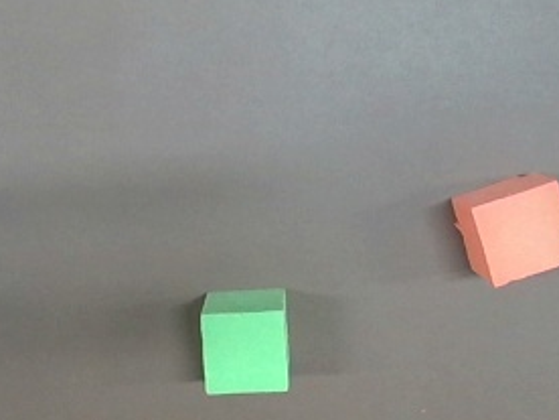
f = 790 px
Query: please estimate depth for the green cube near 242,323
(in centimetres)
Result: 55.0 cm
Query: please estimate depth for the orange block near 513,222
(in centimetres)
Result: 53.3 cm
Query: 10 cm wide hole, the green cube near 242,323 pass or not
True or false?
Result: true
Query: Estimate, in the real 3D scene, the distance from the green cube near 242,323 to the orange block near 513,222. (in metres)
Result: 0.199 m
